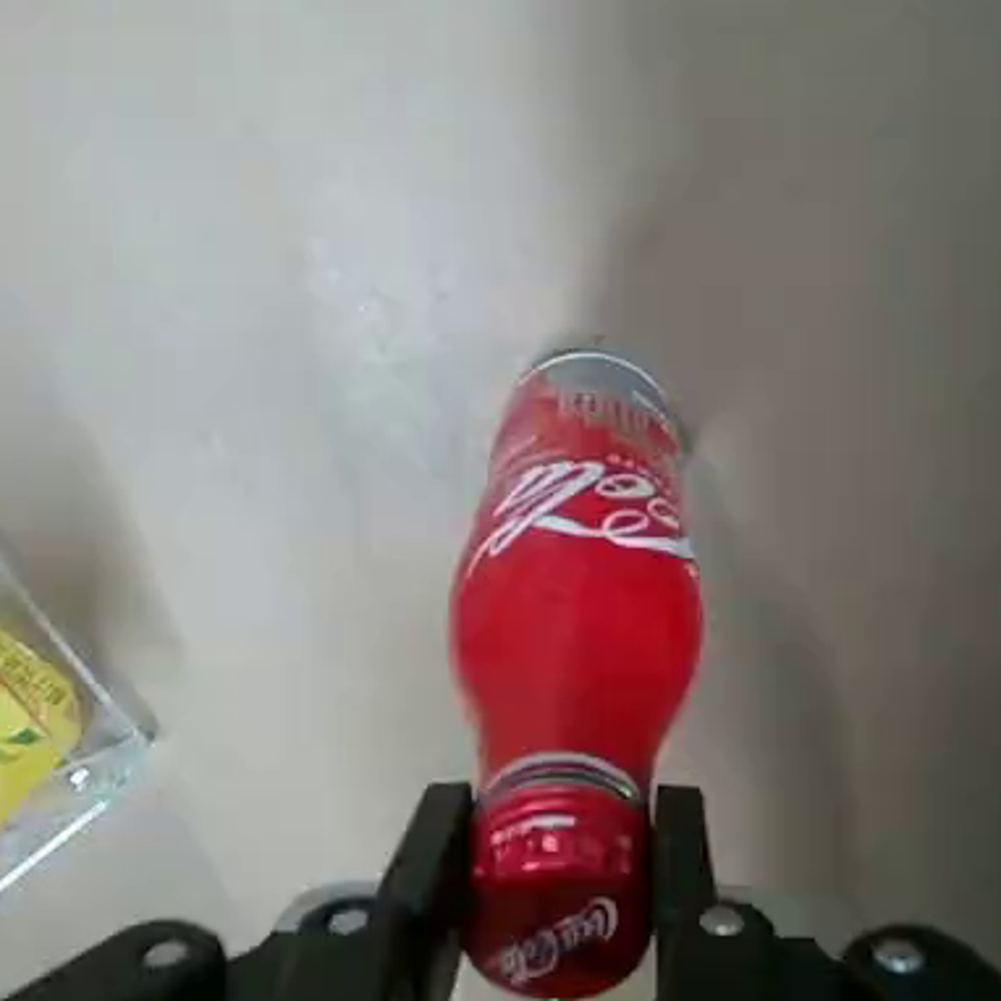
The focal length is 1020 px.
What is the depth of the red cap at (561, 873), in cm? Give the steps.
True span ≈ 2.9 cm
Opposite edges: (552, 996), (568, 784)
Span in the image = √((568 - 552)² + (996 - 784)²) = 213 px
Depth = focal length × true span / span in the image = 1020 × 2.9 / 213 = 13.9 cm
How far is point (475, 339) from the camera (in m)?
0.293
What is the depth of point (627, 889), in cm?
14.0
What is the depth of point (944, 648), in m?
0.332
